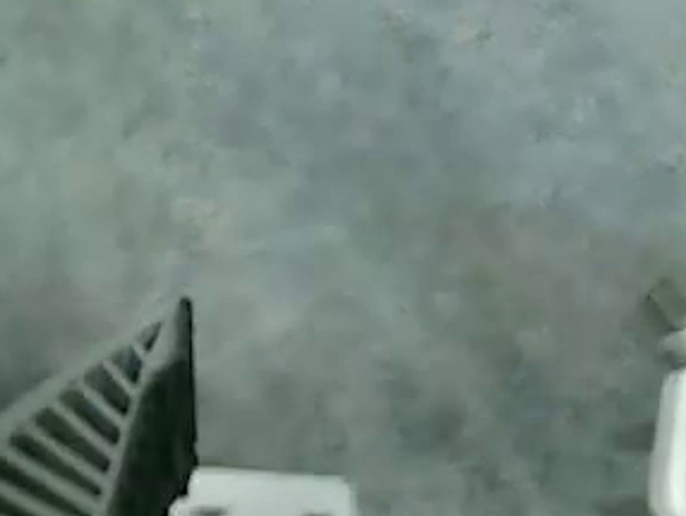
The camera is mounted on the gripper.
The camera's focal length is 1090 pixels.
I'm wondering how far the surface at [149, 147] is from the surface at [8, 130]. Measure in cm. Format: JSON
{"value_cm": 3.0}

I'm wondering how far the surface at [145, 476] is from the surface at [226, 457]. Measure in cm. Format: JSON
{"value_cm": 11.0}

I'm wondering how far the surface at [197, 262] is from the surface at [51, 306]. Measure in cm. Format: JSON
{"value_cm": 3.3}

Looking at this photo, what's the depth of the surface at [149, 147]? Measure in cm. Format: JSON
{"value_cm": 22.4}

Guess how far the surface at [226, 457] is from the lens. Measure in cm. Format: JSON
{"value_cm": 21.5}

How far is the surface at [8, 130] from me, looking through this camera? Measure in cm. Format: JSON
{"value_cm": 20.6}

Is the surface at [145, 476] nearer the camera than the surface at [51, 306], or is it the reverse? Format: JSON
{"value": "surface at [145, 476]"}

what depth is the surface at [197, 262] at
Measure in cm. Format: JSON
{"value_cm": 22.3}

